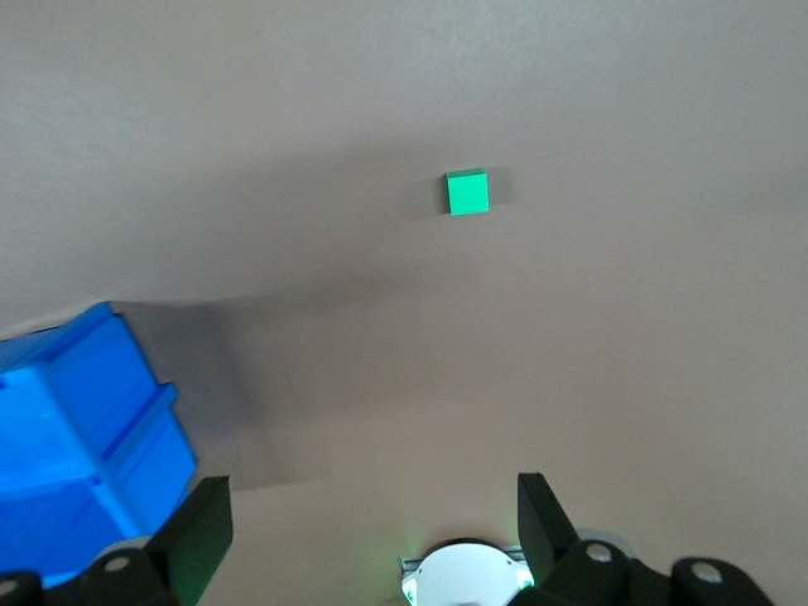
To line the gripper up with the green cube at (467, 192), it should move 69 mm to the right and 129 mm up.
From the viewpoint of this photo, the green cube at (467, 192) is 449 mm away.
